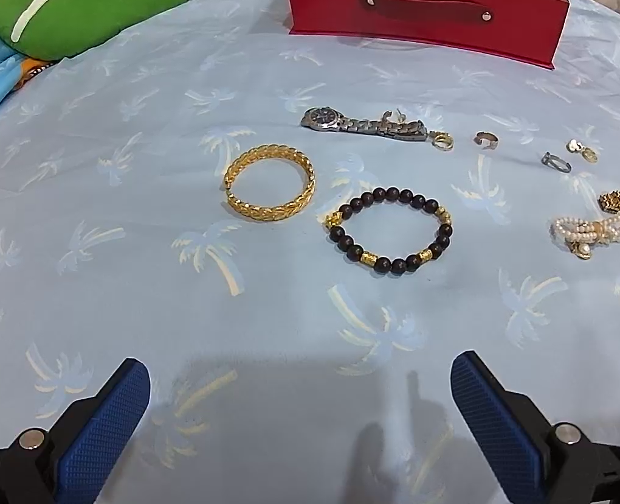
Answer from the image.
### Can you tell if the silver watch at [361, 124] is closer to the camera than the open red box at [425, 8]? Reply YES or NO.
YES

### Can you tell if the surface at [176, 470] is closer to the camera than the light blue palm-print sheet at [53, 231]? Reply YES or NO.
YES

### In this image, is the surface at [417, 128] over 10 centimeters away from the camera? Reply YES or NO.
YES

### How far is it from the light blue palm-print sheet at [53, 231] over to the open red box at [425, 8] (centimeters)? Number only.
39.3

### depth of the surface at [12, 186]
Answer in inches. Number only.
10.1

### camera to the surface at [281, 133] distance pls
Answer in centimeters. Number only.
26.1

